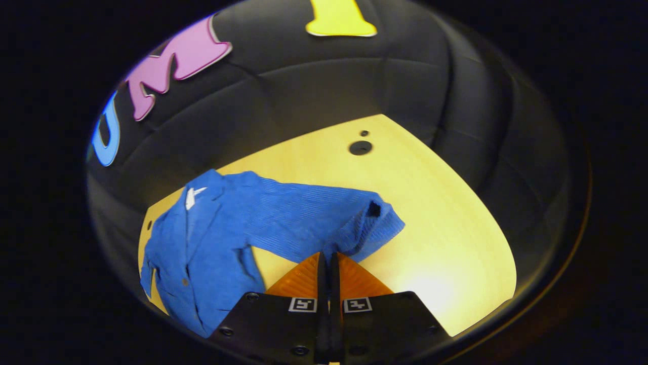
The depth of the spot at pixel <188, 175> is 391 mm.
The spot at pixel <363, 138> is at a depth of 328 mm.
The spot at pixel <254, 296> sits 61 mm from the camera.
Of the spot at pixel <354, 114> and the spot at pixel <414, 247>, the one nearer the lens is the spot at pixel <414, 247>.
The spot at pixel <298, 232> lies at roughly 215 mm from the camera.
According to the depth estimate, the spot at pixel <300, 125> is 368 mm from the camera.
